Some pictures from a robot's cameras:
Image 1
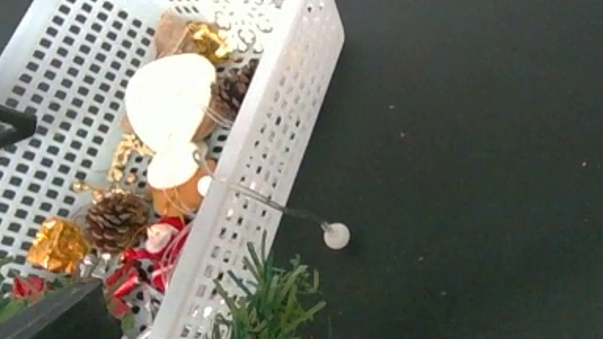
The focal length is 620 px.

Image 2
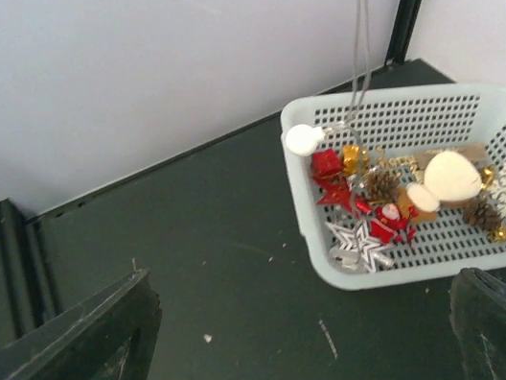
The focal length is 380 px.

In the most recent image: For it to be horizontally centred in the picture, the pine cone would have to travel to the left.
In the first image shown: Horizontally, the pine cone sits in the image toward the left.
